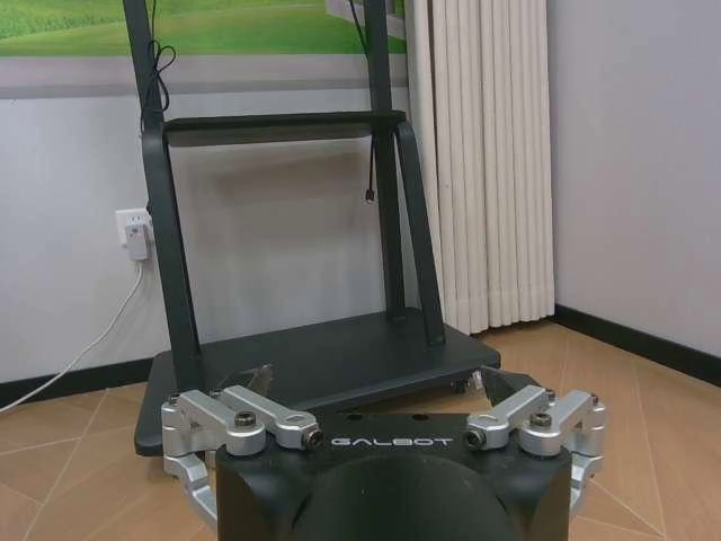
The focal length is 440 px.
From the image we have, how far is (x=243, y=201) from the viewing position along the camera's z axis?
3.727 feet

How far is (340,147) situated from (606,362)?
853mm

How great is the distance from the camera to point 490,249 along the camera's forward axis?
1.20 metres

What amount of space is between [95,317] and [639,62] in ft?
4.57

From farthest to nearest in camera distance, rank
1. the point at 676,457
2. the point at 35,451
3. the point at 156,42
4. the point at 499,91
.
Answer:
1. the point at 499,91
2. the point at 156,42
3. the point at 35,451
4. the point at 676,457

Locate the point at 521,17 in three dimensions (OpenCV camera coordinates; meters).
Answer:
(0.421, -0.646, 1.108)

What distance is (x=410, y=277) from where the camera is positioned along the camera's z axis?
49.74 inches

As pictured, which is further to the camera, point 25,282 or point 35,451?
point 25,282

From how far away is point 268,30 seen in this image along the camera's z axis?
108.4 centimetres

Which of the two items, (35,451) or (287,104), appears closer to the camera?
(35,451)

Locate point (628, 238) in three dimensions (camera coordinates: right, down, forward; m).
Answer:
(0.656, -0.082, 1.052)

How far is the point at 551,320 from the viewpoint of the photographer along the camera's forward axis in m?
1.33

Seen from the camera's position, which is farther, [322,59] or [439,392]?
[322,59]

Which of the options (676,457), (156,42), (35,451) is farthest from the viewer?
(156,42)

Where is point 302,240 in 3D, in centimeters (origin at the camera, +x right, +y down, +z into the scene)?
(-14.1, -8.7, 119.7)

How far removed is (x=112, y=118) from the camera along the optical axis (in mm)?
1021

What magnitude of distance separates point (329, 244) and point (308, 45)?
20.12 inches

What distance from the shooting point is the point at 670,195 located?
0.94m

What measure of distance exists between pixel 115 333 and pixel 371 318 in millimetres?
657

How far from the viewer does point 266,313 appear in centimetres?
120.2

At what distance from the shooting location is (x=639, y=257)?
3.383ft

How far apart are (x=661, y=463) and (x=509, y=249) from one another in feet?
2.11

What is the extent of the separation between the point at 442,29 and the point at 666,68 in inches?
19.22
